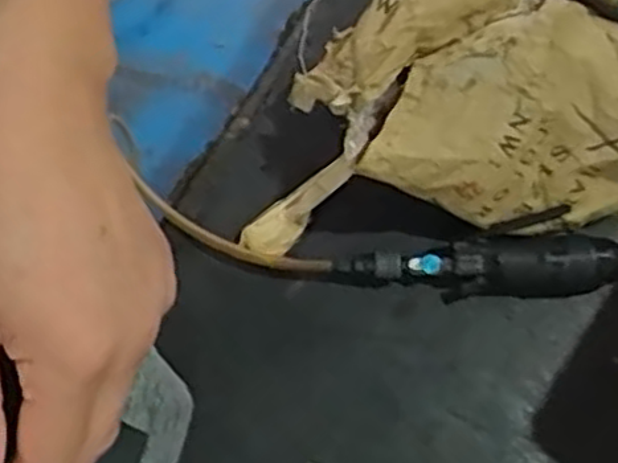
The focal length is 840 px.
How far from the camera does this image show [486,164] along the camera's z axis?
0.692 metres

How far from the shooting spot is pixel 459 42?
67.2 centimetres

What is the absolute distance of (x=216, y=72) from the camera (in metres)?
1.253

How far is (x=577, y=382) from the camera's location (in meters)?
0.731

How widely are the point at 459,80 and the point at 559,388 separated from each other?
27.7 centimetres

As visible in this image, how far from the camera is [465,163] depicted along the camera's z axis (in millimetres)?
685

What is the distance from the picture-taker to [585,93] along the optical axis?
2.300ft

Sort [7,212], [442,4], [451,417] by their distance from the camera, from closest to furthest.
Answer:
[7,212]
[442,4]
[451,417]

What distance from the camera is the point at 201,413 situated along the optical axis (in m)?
0.712

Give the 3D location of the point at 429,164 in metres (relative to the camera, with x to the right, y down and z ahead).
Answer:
(0.097, -0.054, 0.675)

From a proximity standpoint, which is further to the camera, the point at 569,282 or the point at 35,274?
the point at 569,282

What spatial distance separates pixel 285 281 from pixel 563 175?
0.259 metres

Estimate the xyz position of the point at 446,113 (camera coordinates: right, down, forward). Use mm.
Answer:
(111, -96, 674)

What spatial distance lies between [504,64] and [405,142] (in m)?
0.101

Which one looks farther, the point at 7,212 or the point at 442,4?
the point at 442,4

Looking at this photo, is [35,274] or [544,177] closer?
[35,274]

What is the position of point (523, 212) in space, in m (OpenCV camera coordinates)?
(0.187, -0.017, 0.740)

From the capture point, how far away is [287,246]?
75.7 centimetres

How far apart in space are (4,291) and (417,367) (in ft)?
1.759

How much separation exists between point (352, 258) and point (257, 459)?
7.44 inches

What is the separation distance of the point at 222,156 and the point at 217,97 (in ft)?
1.555

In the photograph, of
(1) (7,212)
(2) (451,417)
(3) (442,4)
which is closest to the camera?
(1) (7,212)

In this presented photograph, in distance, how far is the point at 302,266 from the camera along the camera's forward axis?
75.3 cm
